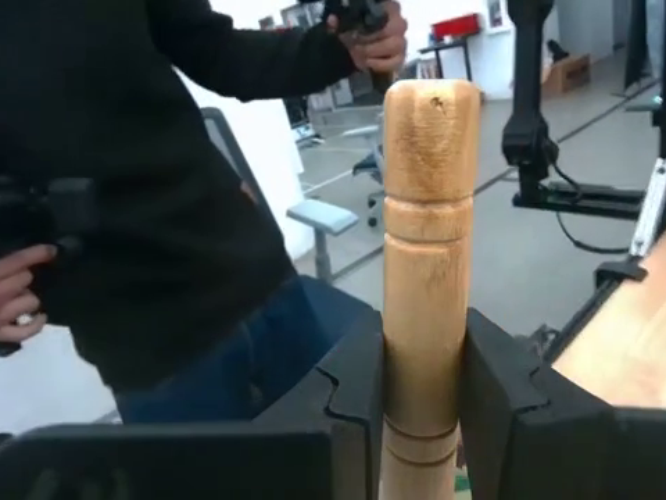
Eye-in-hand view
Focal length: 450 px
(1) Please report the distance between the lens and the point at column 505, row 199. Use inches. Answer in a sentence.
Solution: Relative to the camera, the point at column 505, row 199 sits at a depth of 117.5in.
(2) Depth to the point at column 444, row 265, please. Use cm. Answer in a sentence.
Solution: Relative to the camera, the point at column 444, row 265 sits at a depth of 7.9cm.
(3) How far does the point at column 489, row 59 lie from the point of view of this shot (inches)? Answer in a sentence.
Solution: Along the camera's viewing axis, the point at column 489, row 59 is 216.4in out.
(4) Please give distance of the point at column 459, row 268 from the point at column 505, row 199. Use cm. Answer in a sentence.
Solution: The direct distance between the point at column 459, row 268 and the point at column 505, row 199 works out to 314.8cm.
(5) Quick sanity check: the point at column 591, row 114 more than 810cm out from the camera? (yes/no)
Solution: No.
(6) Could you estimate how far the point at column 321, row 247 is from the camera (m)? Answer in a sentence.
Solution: In this image, the depth of the point at column 321, row 247 is roughly 1.413m.
